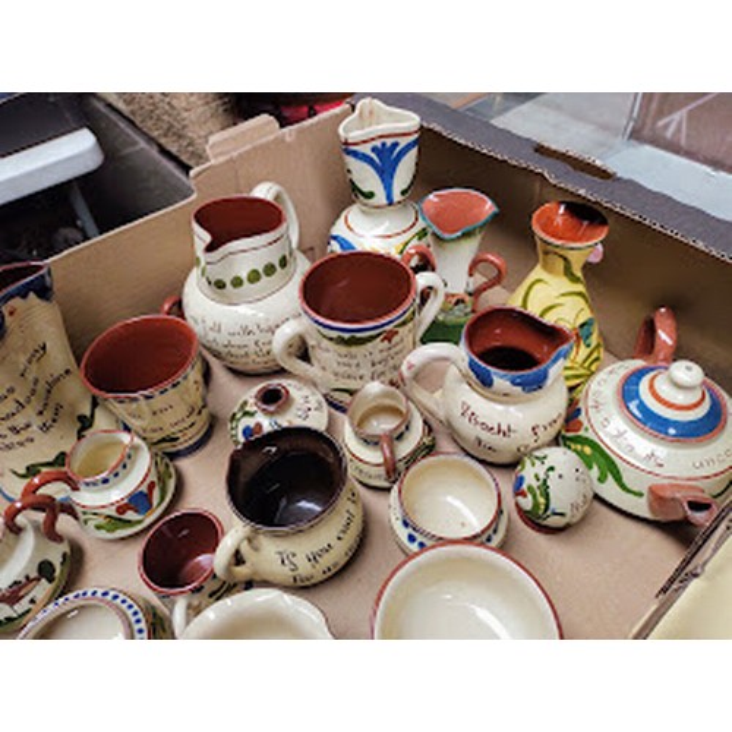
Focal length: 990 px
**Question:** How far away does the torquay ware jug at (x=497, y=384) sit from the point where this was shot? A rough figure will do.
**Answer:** 646 millimeters

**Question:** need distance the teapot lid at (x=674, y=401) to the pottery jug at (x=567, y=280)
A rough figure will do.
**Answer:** 120 millimeters

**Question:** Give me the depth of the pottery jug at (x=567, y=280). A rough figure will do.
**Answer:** 707 millimeters

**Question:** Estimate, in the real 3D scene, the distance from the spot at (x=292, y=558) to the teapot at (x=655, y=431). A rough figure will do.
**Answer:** 246 millimeters

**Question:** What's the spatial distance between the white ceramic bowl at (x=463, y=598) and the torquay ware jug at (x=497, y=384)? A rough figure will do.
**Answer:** 138 millimeters

